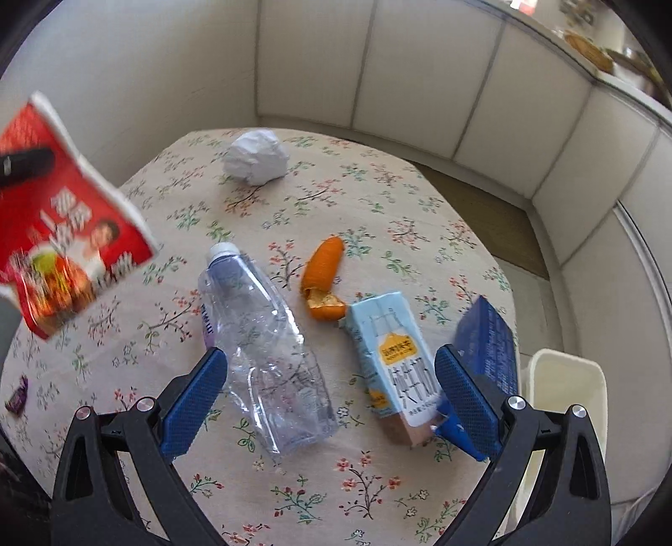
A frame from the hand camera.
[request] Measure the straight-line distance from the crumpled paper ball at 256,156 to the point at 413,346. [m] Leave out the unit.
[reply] 0.256
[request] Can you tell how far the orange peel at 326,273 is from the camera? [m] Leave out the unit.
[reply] 0.228
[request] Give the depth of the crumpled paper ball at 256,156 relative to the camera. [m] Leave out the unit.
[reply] 0.266
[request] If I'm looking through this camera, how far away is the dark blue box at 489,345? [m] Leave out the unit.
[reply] 0.158
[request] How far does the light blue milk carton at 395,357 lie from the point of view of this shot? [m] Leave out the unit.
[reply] 0.181
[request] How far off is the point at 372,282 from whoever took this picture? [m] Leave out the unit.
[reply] 0.255
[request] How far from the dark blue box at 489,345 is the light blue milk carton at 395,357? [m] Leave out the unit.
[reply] 0.072
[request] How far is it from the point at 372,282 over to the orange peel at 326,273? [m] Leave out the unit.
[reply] 0.053
